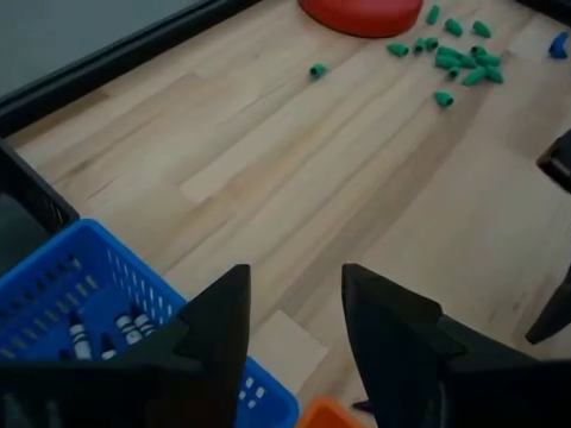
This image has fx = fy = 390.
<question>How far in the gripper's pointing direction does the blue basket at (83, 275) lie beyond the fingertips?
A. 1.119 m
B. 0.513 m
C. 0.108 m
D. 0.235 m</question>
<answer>C</answer>
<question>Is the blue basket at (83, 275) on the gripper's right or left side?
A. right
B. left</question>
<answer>B</answer>
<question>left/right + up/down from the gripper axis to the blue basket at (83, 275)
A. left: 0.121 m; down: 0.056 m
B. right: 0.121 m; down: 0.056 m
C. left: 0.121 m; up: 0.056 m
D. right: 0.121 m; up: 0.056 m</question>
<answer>A</answer>
